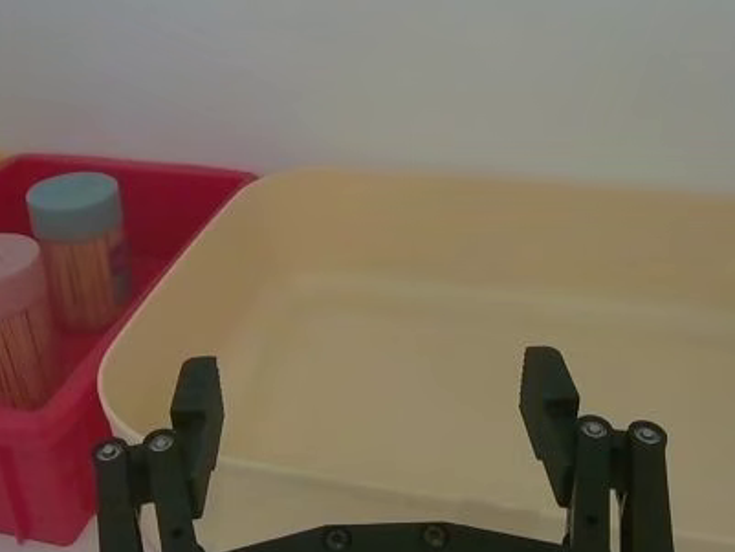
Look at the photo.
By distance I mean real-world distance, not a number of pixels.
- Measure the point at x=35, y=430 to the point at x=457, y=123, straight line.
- about 28.6 centimetres
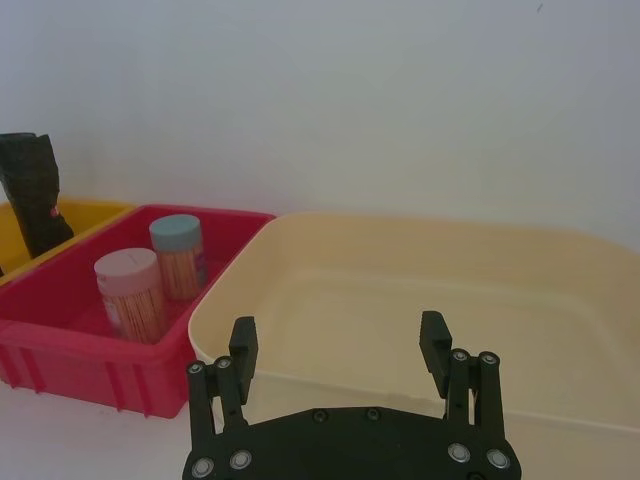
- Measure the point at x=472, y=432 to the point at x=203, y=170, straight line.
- about 43.3 centimetres
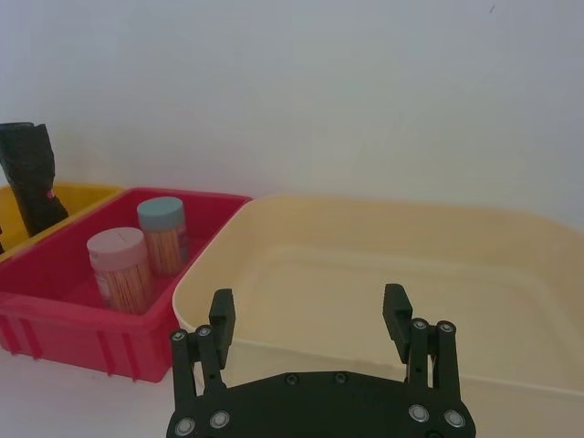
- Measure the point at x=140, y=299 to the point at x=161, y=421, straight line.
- about 12.0 centimetres
